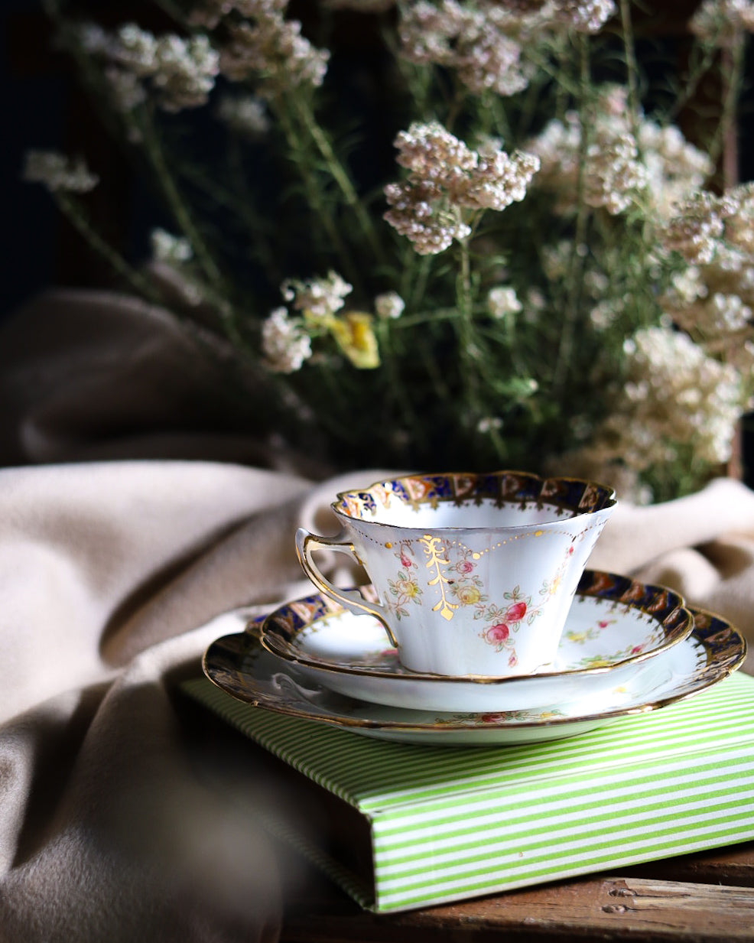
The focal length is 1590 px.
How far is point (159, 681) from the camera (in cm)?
56.0
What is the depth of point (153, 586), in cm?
68.7
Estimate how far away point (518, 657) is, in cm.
50.0
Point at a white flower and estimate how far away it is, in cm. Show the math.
Location: (450, 184)
Opposite edges: (385, 214), (534, 156)
Apparent span = sqrt((534 - 385)^2 + (214 - 156)^2) = 160 px
Actual span ≈ 5.5 cm
Depth = focal length * actual span / apparent span = 1590 * 5.5 / 160 = 54.7 cm
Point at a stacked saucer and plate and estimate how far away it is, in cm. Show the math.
Location: (475, 619)
Opposite edges: (211, 645), (728, 622)
Apparent span = sqrt((728 - 211)^2 + (645 - 622)^2) = 518 px
Actual span ≈ 16.1 cm
Depth = focal length * actual span / apparent span = 1590 * 16.1 / 518 = 49.4 cm
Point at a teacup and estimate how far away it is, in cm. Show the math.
Location: (466, 565)
Opposite edges: (304, 567), (584, 562)
Apparent span = sqrt((584 - 304)^2 + (567 - 562)^2) = 280 px
Actual span ≈ 8.8 cm
Depth = focal length * actual span / apparent span = 1590 * 8.8 / 280 = 50.0 cm
